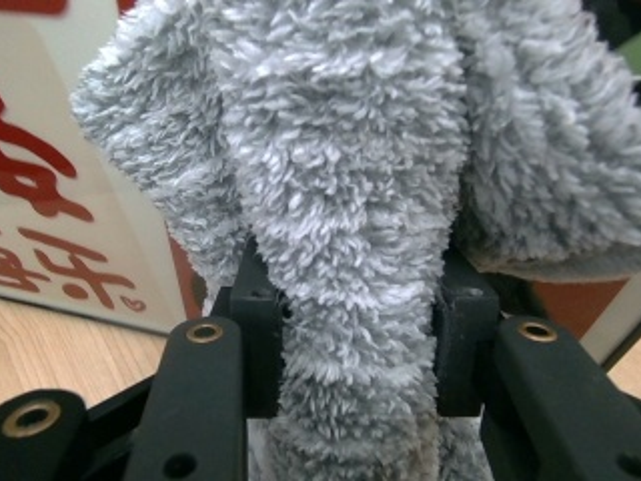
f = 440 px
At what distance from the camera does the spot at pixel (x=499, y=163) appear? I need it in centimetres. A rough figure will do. 8
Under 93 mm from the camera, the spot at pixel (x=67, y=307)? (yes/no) No
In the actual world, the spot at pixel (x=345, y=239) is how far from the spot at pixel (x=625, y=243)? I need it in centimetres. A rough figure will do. 5
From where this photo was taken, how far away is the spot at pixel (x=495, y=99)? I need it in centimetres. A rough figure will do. 7
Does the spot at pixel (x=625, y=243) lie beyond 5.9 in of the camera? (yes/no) No
